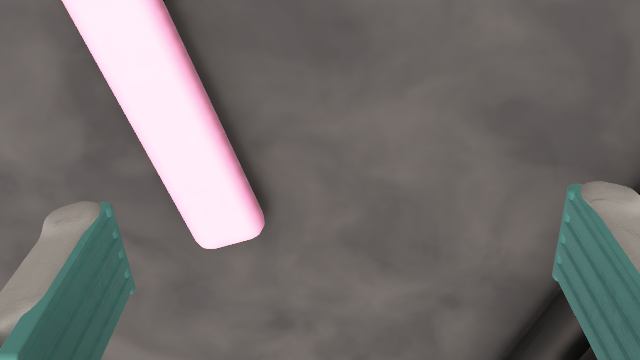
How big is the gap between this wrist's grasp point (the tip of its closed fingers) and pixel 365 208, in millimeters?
159

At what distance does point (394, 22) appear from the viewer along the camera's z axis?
24.5cm

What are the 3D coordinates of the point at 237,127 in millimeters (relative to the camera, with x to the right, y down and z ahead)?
(-37, -23, 271)

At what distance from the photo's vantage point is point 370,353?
0.346 meters

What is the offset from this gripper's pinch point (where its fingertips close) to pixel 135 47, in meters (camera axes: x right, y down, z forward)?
(-0.075, -0.064, 0.098)

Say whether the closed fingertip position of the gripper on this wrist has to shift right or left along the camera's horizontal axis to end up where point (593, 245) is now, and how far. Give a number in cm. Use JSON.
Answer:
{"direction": "right", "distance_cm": 4.7}

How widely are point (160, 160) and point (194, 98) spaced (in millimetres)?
33

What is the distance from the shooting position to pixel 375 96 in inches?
10.33

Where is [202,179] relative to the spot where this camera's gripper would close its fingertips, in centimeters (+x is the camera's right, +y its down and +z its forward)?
(-5.5, -1.3, 12.9)

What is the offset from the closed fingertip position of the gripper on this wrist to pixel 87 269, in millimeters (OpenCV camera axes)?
(-49, 5, -18)

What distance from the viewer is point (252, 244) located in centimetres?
30.6

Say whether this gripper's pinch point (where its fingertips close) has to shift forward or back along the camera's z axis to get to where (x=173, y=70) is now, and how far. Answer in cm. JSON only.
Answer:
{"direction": "forward", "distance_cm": 10.4}

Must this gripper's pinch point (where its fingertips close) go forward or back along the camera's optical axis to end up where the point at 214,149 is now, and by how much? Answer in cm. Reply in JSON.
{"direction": "forward", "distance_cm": 12.2}

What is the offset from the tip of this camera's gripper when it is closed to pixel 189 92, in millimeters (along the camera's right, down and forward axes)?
(-57, -48, 109)

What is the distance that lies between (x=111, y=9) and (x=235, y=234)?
0.111 m

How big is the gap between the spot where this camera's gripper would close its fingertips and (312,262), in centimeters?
17.8

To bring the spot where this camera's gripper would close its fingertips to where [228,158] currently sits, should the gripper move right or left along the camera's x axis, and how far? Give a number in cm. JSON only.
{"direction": "left", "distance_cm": 4.4}

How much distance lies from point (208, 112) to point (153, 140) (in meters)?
0.026

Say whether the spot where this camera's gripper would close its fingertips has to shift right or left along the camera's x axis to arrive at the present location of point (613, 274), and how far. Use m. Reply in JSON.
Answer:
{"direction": "right", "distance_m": 0.047}

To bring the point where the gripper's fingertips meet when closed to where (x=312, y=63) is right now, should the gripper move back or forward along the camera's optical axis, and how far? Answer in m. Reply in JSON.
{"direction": "forward", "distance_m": 0.119}
